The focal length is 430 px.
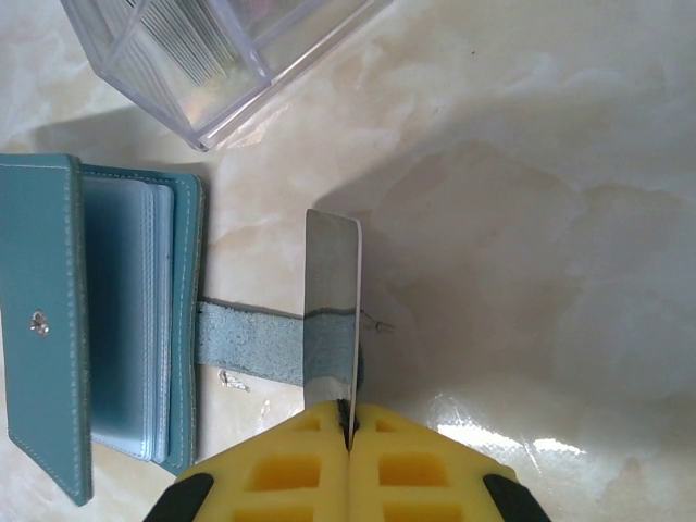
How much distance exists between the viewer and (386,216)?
0.114m

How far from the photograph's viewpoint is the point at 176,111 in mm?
136

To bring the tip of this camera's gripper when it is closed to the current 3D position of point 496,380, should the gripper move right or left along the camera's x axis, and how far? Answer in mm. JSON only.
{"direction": "right", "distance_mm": 37}

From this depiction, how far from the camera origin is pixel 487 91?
0.101 meters

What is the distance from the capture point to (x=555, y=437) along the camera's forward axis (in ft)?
0.345

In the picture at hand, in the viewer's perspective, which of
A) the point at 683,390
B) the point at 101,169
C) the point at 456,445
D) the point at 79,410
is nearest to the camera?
the point at 456,445

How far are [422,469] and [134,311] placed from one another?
104 millimetres

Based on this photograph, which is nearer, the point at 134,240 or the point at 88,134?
the point at 134,240

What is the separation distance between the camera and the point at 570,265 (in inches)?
3.90

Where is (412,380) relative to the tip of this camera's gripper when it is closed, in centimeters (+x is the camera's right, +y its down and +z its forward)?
(1.7, -0.4, 2.4)

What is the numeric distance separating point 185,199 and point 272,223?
0.028 metres

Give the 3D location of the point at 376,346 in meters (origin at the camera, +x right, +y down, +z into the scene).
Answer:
(0.008, 0.023, 0.121)

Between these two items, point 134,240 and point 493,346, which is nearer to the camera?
point 493,346

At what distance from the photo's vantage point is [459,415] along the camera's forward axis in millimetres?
114

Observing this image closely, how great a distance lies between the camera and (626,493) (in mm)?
101

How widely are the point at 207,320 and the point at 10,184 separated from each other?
0.071 m

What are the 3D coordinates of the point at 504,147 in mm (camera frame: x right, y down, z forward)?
(37, -28, 101)

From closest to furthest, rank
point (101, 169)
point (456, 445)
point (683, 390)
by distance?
point (456, 445)
point (683, 390)
point (101, 169)

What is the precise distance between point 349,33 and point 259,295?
0.079 meters

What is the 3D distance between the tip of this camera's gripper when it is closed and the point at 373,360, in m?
0.030

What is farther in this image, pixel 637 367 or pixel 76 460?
pixel 76 460

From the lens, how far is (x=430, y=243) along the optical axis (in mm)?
111

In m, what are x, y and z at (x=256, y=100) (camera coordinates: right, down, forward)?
(-0.027, -0.048, 0.125)

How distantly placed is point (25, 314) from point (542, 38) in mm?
166

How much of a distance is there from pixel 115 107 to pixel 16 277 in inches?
2.55

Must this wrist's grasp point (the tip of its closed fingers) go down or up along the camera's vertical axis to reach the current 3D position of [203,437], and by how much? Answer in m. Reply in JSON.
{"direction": "down", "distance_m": 0.025}

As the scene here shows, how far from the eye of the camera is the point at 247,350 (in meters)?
0.138
